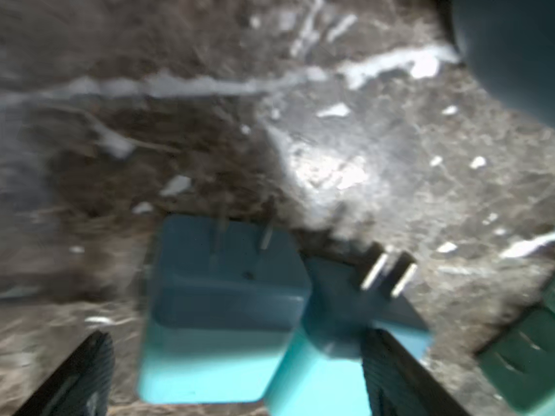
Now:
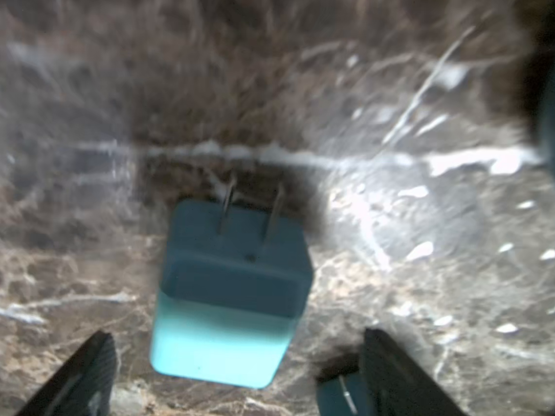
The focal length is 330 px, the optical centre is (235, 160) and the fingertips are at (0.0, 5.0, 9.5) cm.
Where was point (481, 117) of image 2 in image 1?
[392, 13]
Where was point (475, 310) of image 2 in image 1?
[414, 234]
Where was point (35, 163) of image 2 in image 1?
out of view
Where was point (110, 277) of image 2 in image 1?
out of view
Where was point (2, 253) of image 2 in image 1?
out of view
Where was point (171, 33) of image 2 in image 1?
out of view
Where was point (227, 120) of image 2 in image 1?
[99, 47]
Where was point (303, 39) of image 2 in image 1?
out of view
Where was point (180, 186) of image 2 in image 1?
[59, 140]
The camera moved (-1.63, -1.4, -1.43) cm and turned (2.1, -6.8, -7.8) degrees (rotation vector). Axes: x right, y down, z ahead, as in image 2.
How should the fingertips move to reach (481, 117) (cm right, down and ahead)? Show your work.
Match in image 1: (392, 13)
Lens distortion: small
Without the rotation = (392, 13) rotated by (-2.1, 6.8, 7.8) degrees = (460, 44)
Shift in y = 44 - 117 = -73 px
Pixels from centre = 44 - 160 = -116 px
Depth = (focal length * move down - pixels from centre * move ahead) / shift = (330 * (-1.4) - (-116) * (-1.43)) / (-73) = (-462 - 165.88) / (-73) = -627.88 / (-73) = 8.6 cm
Right of the camera = (x - centre x) * depth / focal length = (481 - 235) * 8.6 / 330 = 6.4 cm
Down from the camera = (y - centre y) * depth / focal length = (117 - 160) * 8.6 / 330 = -1.1 cm
From the fingertips = (right, down, depth) - fingertips = (6.4, -1.1, 8.6) - (0.0, 5.0, 9.5) = (6.4, -6.1, -0.9) cm
Is that point where the fingertips would close? no
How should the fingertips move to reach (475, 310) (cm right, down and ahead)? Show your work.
Match in image 1: (414, 234)
Lens distortion: small, but non-square pixels can throw off triangulation
Depth ≈ 12.1 cm
Right of the camera ≈ 8.8 cm
Down from the camera ≈ 5.2 cm
From the fingertips = (right, down, depth) - fingertips = (8.8, 5.2, 12.1) - (0.0, 5.0, 9.5) = (8.8, 0.2, 2.6) cm
Is that point where the fingertips would close? no
